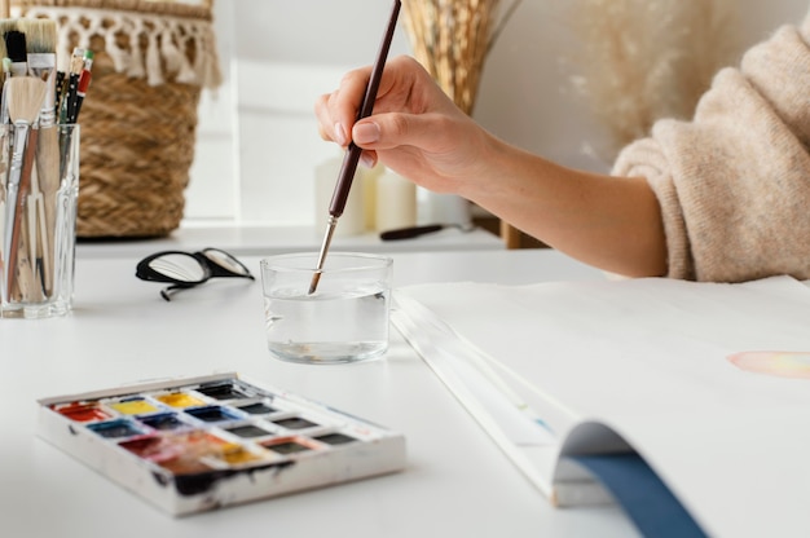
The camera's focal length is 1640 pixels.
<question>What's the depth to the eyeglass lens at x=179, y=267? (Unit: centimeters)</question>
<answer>About 137.7cm.</answer>
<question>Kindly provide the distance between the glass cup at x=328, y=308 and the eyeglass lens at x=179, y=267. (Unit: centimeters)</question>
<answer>About 33.6cm.</answer>
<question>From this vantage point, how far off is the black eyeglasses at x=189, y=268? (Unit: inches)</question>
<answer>About 54.5in.</answer>
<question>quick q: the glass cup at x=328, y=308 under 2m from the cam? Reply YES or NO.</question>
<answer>YES.</answer>
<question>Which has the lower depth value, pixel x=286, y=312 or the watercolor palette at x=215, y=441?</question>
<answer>The watercolor palette at x=215, y=441.</answer>
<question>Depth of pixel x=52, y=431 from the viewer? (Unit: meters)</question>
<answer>About 0.935m.</answer>
